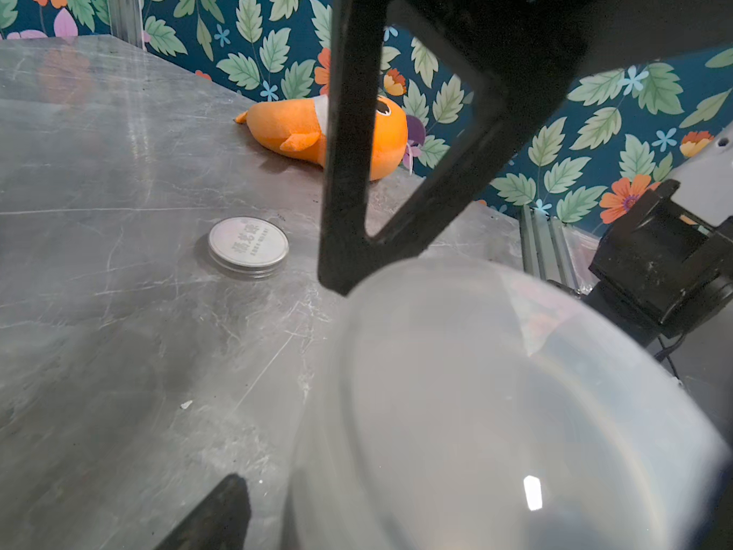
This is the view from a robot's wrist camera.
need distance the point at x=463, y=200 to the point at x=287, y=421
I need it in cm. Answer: 18.2 cm
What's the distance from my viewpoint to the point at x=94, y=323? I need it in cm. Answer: 23.9 cm
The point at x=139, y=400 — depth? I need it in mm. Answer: 210 mm
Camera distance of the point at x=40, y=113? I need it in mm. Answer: 404 mm
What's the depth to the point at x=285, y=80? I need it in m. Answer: 0.618 m
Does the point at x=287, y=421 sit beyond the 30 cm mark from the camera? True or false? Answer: False
